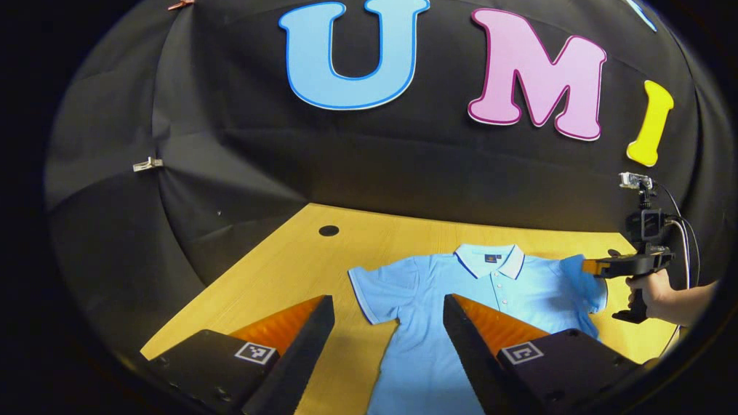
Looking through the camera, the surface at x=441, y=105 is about 0.400 metres away.
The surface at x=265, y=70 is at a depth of 0.419 metres.
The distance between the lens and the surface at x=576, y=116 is 0.314 metres.
